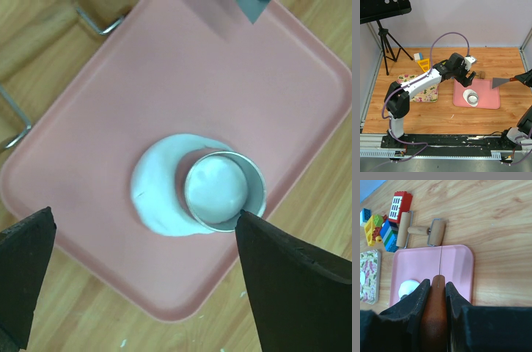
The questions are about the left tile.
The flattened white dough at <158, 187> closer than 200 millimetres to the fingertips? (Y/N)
Y

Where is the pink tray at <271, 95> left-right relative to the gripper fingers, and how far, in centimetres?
12.2 centimetres right

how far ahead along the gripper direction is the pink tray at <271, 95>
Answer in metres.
0.179 metres

